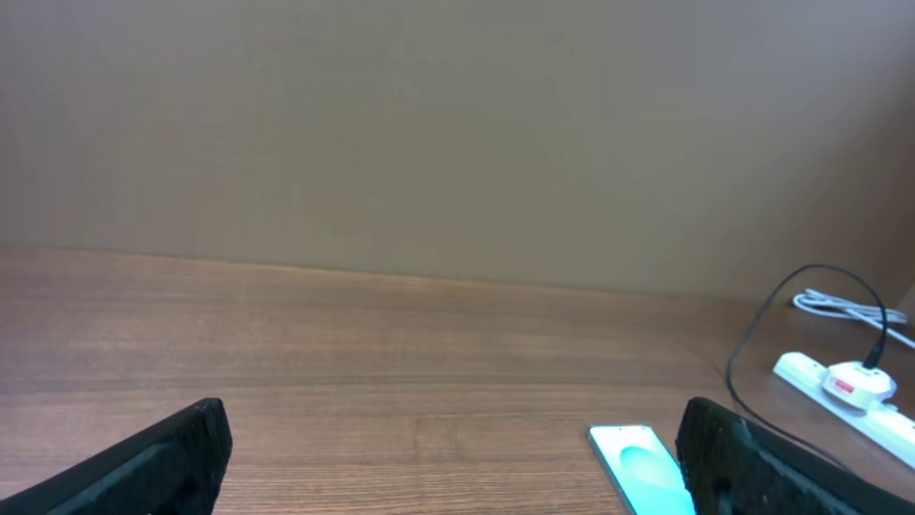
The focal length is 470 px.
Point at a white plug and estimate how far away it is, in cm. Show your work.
Location: (862, 386)
Endpoints: (852, 406), (865, 368)
Apparent size = √((865 - 852)² + (406 - 368)²) = 40 px
Real size ≈ 4.6 cm
Distance from the camera = focal length × real size / apparent size = 470 × 4.6 / 40 = 54.0 cm
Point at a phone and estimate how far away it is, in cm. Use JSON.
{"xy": [636, 459], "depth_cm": 41.1}
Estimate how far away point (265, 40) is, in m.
0.526
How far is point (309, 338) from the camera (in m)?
0.504
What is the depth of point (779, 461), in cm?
6.8
